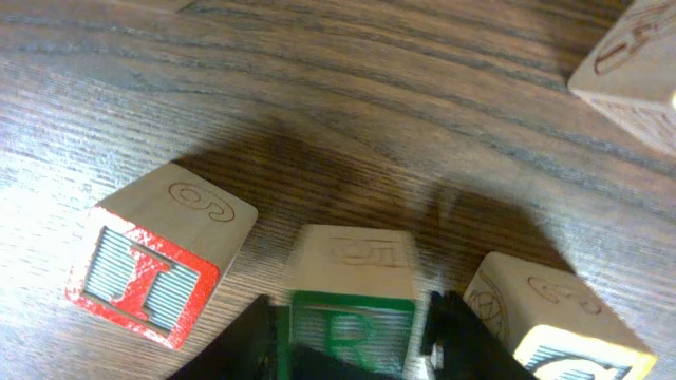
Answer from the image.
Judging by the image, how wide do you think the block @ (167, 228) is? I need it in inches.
1.2 inches.
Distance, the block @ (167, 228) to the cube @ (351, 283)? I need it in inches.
1.7 inches.
